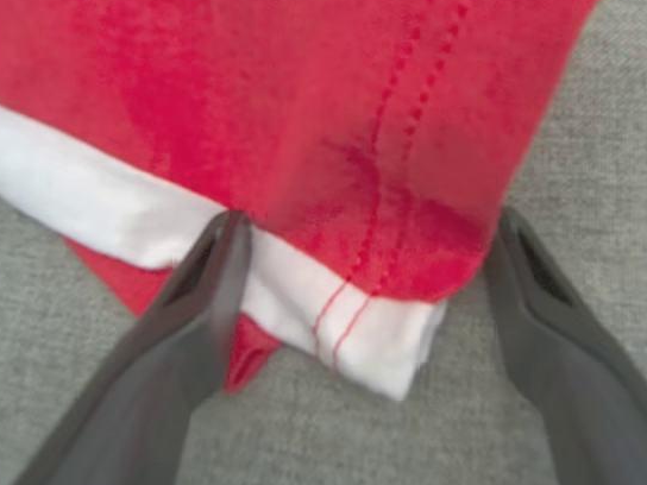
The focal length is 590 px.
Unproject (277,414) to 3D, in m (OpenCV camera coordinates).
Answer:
(-0.007, 0.026, 0.092)

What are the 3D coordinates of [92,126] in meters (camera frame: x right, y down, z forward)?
(-0.041, -0.020, 0.103)

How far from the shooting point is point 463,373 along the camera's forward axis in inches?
3.52

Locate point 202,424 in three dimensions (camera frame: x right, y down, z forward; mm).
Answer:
(-18, 27, 93)

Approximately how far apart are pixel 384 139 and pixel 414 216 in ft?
0.045

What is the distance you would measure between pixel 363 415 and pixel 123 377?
0.035m

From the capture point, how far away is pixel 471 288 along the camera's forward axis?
93 millimetres

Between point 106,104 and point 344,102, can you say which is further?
point 106,104

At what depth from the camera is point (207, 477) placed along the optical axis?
9.1 cm

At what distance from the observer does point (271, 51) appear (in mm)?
85

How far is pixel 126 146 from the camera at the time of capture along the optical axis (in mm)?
102

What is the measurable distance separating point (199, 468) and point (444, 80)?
0.217 feet

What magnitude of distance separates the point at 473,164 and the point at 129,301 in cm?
6.0

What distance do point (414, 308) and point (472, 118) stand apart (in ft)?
0.104

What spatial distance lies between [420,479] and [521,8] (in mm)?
65

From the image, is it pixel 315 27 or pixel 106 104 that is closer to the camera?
pixel 315 27

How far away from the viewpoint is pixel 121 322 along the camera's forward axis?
0.323 ft

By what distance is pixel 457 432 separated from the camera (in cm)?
8.8

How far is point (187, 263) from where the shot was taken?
93mm

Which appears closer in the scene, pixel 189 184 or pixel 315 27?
pixel 315 27

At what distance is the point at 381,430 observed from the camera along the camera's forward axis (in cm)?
8.9
